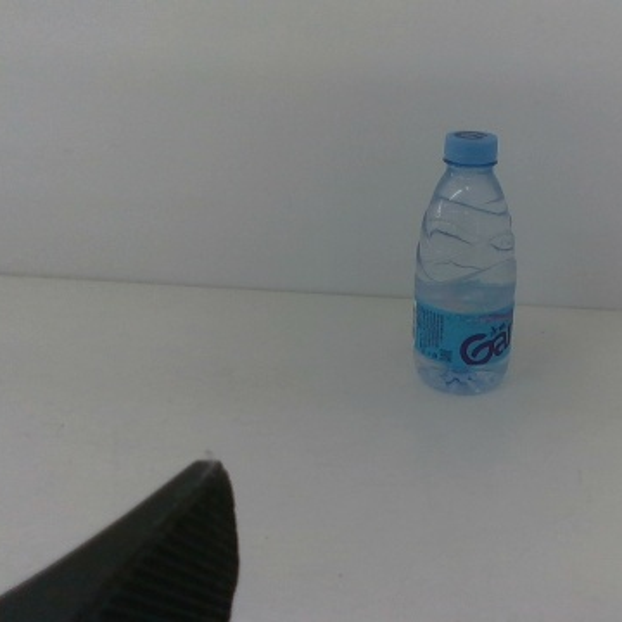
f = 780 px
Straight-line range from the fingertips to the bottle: 36.9 cm.
